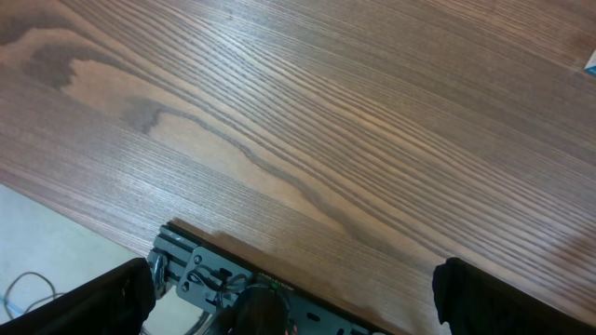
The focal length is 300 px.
Operator: The spot at <180, 43> is less than 770 mm from camera, true?
Robot: yes
Operator: I need to know: is the spot at <438, 254> over 530 mm from the camera?
Robot: no
Operator: depth from camera for the spot at <399, 34>
Roughly is fine.
Robot: 331 mm
Operator: Report the depth value at the spot at <493, 78>. Roughly is fine.
Robot: 325 mm
Operator: Is distance camera to the spot at <101, 15> smaller than 200 mm?
Robot: no
Operator: The spot at <493, 78> is how far from the spot at <101, 15>? Roughly is fine.
Robot: 457 mm
Operator: the camera and the spot at <226, 33> more than 500 mm apart?
Robot: no
